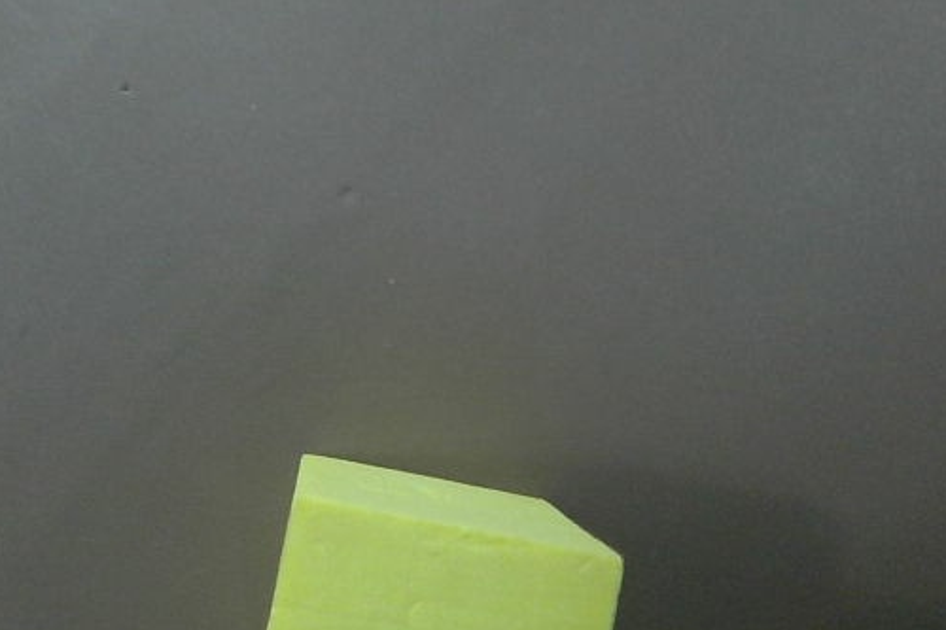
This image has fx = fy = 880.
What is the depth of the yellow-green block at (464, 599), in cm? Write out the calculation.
Physical size ≈ 6.0 cm
Endpoints: (281, 564), (609, 627)
Apparent size = √((609 - 281)² + (627 - 564)²) = 334 px
Depth = focal length × physical size / apparent size = 880 × 6.0 / 334 = 15.8 cm
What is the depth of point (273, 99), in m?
0.232
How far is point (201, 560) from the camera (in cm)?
21.7
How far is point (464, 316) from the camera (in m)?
0.226
